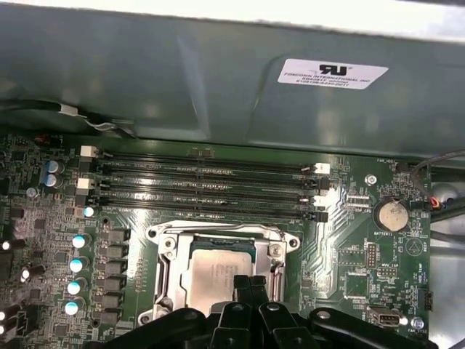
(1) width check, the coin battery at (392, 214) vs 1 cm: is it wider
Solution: yes
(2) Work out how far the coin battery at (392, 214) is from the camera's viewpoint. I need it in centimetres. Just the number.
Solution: 19.2
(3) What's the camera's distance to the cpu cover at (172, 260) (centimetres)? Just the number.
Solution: 18.5
